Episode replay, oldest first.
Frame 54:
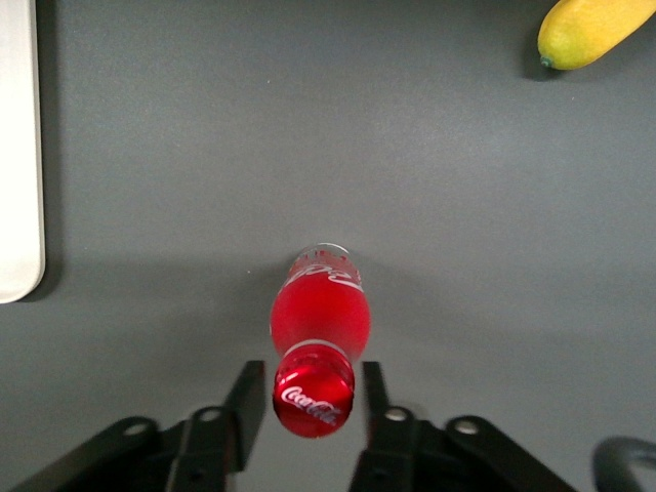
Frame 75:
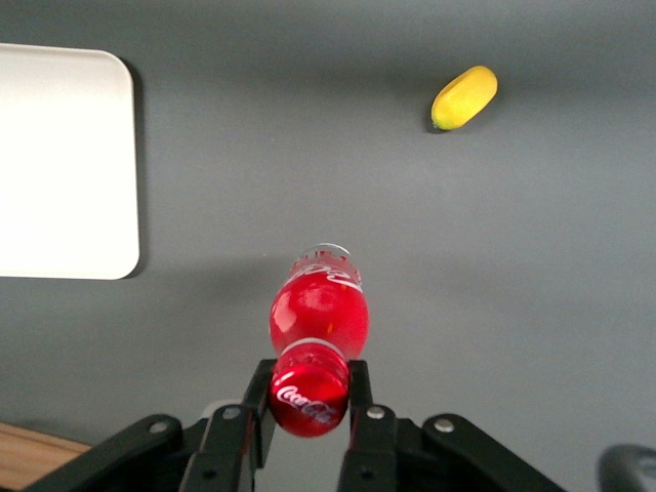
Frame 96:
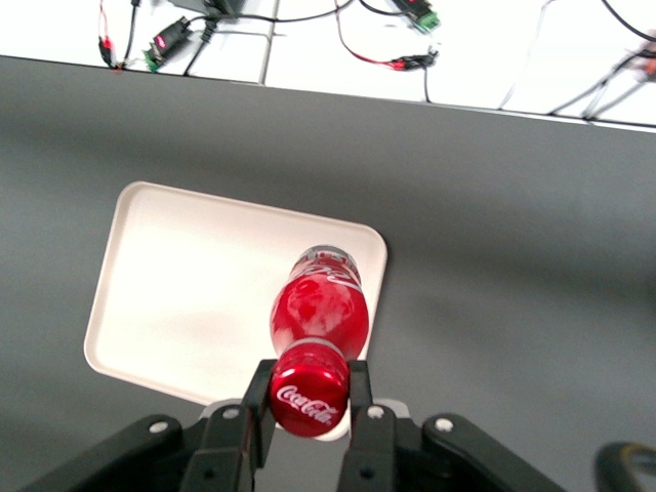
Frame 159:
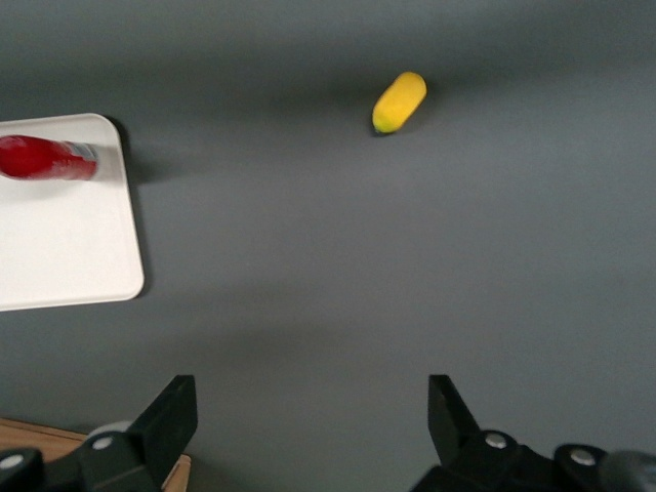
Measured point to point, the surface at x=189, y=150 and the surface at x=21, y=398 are 48 centimeters apart.
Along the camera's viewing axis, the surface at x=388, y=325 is 60 centimeters out.
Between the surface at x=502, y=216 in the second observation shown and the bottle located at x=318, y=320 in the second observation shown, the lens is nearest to the bottle located at x=318, y=320 in the second observation shown.
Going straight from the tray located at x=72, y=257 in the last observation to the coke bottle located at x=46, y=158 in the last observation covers 19 centimeters.
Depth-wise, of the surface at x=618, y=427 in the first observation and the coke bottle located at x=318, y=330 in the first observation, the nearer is the coke bottle located at x=318, y=330 in the first observation.
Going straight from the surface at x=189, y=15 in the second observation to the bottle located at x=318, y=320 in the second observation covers 44 centimeters.
